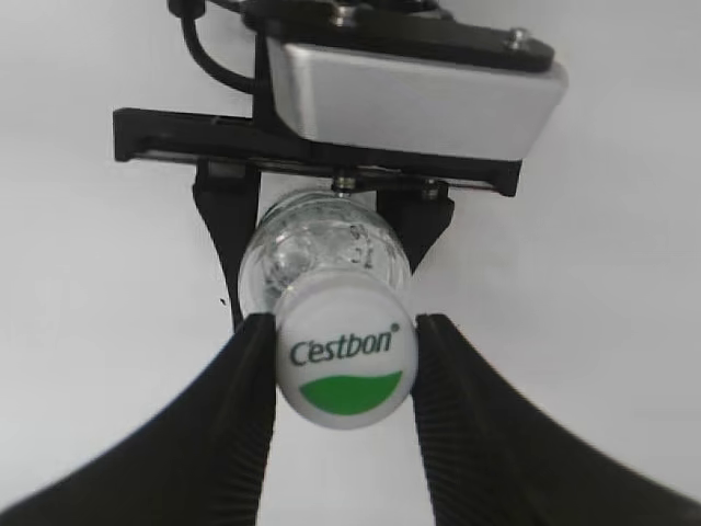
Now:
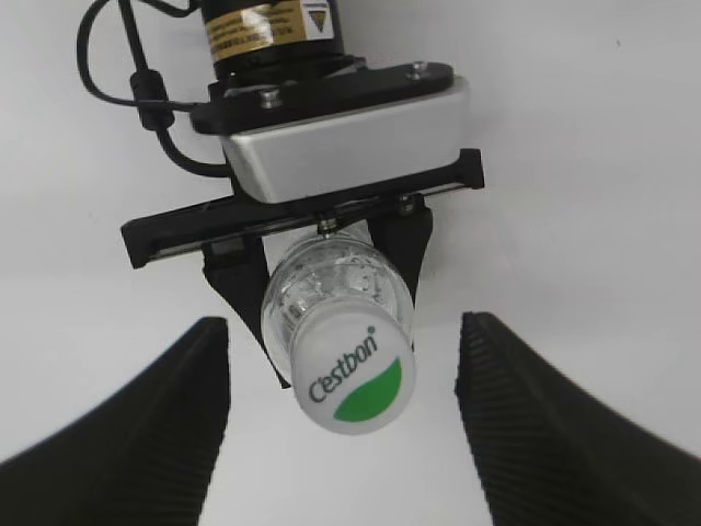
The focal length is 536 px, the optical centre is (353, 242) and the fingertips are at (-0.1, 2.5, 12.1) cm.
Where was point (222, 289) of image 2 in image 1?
[207, 215]
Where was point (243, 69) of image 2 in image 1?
out of view
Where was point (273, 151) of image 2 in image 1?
[329, 78]
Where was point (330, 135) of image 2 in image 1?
[399, 81]
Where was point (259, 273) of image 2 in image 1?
[250, 210]
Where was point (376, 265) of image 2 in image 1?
[379, 242]
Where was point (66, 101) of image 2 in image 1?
out of view
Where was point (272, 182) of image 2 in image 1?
[317, 114]
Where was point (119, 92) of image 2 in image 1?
out of view
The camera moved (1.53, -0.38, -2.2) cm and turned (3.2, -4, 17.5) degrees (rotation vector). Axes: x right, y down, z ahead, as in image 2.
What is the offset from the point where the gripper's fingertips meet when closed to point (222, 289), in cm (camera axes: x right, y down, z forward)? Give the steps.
Match in image 1: (207, 215)
Lens distortion: small
With the camera's turn undone = (207, 215) rotated by (-3.2, 4, -17.5) degrees = (249, 284)
Disparity in x = 249 - 222 = 27 px
Pixels from centre = 249 - 353 = -104 px
Depth = (focal length · move right - pixels from centre · move ahead) / disparity = (536 · 1.53 - (-104) · (-2.2)) / 27 = (820.08 - 228.8) / 27 = 591.28 / 27 = 21.9 cm
Right of the camera = (x - centre x) · depth / focal length = (222 - 353) · 21.9 / 536 = -5.4 cm
Down from the camera = (y - centre y) · depth / focal length = (289 - 242) · 21.9 / 536 = 1.9 cm
Offset = (right, down, depth) - fingertips = (-5.4, 1.9, 21.9) - (-0.1, 2.5, 12.1) = (-5.3, -0.6, 9.8) cm
Would closing now pinch that exact spot? no
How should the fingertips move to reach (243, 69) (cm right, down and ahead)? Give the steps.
Match in image 1: out of view, so can't triangulate
Depth by eye ≈ 20.7 cm
Right of the camera = (x - centre x) · depth / focal length = (243 - 353) · 20.7 / 536 = -4.2 cm
Down from the camera = (y - centre y) · depth / focal length = (69 - 242) · 20.7 / 536 = -6.7 cm
Offset = (right, down, depth) - fingertips = (-4.2, -6.7, 20.7) - (-0.1, 2.5, 12.1) = (-4.1, -9.2, 8.6) cm
Would closing now pinch that exact spot? no
